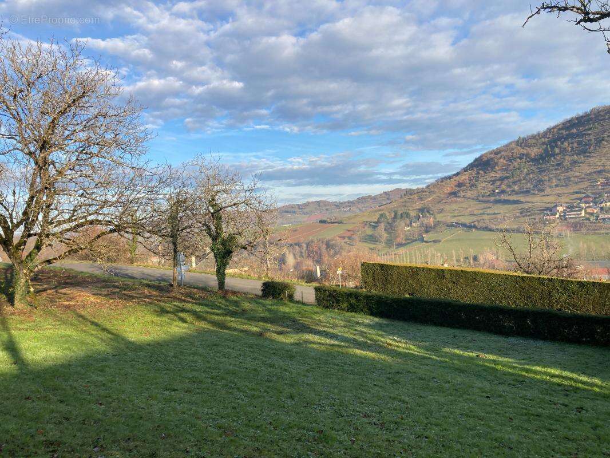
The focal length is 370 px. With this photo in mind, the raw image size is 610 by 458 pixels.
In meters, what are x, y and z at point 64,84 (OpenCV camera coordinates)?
(-7.77, -4.67, 11.99)

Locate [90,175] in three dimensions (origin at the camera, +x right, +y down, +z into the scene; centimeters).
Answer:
(-704, -175, 1216)

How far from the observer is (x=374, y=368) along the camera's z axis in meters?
10.3

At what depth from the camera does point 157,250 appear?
18.8 meters

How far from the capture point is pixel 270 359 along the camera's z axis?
33.9 feet

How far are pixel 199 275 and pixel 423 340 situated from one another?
2364cm

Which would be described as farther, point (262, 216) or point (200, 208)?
point (262, 216)

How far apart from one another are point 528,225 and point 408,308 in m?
14.2

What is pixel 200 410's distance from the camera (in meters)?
6.37

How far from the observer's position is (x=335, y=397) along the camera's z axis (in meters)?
7.77

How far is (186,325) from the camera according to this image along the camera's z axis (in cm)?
1401

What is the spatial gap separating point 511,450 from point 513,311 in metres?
11.7

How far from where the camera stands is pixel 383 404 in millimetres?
7578

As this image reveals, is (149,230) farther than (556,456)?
Yes

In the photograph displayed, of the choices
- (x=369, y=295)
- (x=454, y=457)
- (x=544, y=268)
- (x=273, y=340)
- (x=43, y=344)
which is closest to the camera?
(x=454, y=457)

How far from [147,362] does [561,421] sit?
892cm

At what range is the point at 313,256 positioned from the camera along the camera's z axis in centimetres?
7000

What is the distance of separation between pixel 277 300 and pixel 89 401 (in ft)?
50.1

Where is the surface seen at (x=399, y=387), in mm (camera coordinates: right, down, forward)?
(2212, 3718, 8727)

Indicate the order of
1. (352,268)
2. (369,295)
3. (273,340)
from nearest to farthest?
(273,340) → (369,295) → (352,268)

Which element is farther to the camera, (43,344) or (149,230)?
(149,230)

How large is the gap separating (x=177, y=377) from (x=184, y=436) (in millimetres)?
2790

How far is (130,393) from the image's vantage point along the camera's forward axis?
679cm
